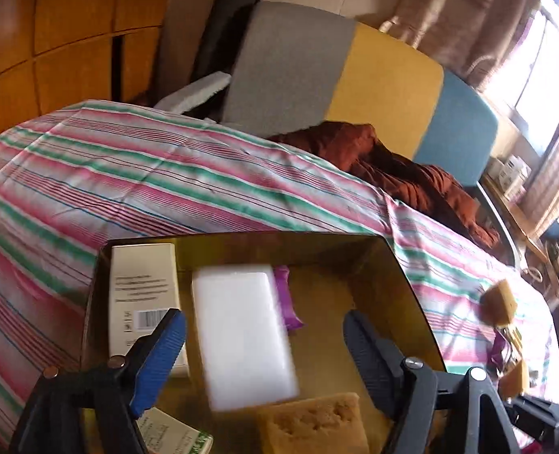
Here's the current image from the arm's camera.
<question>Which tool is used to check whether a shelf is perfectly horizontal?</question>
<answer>A spirit level.</answer>
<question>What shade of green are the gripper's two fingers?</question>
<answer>They're black, not green.</answer>
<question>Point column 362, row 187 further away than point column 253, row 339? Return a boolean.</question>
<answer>True</answer>
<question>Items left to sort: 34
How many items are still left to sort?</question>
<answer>34 items.</answer>
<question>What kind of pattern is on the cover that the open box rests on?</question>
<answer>Coloured stripes.</answer>
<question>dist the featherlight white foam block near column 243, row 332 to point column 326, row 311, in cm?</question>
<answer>10.1 cm.</answer>
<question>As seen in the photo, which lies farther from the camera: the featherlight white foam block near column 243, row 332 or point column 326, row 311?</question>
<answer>Point column 326, row 311.</answer>
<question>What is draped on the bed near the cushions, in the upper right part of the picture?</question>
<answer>It is a crumpled reddish-brown cloth.</answer>
